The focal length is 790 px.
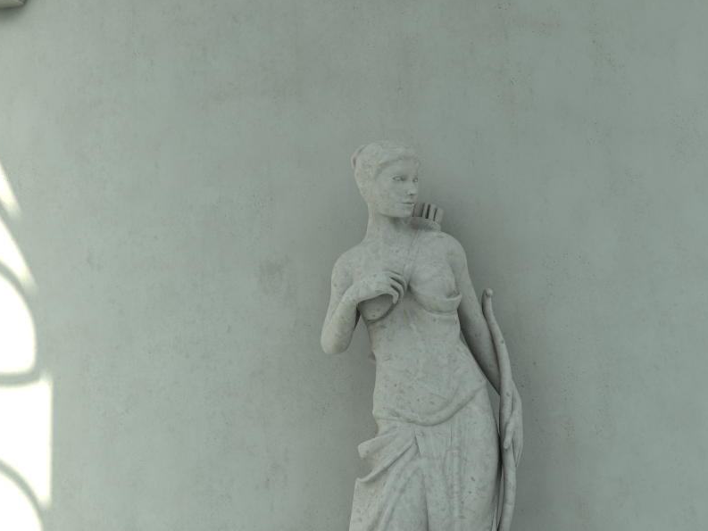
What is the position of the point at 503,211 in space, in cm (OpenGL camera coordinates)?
(74, 27, -395)

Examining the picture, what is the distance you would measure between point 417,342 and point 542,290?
2.84 feet

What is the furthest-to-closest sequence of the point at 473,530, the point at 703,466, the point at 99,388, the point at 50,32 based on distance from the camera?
the point at 50,32, the point at 99,388, the point at 703,466, the point at 473,530

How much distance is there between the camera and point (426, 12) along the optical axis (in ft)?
13.5

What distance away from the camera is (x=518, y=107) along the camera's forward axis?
4.01 meters

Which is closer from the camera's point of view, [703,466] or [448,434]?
[448,434]

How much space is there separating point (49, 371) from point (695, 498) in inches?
126

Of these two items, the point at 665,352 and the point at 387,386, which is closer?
the point at 387,386

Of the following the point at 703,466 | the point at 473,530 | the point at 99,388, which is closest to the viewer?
the point at 473,530

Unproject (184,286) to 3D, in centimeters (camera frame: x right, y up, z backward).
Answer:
(-87, -10, -405)

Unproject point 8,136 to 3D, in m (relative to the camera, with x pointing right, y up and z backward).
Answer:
(-1.87, 0.70, -4.24)

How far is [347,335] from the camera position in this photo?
3425 mm

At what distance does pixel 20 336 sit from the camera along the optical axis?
13.4 ft

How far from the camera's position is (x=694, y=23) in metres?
3.99

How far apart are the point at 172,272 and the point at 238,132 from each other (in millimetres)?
807

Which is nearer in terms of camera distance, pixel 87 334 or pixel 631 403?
pixel 631 403

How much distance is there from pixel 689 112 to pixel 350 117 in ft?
5.56

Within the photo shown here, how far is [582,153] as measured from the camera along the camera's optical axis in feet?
13.0

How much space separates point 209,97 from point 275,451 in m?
1.86

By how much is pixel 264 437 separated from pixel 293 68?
6.25 feet

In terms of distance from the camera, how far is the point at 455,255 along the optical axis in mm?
3541

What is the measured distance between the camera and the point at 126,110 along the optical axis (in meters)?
4.20

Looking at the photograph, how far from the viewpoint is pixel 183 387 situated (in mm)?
3977
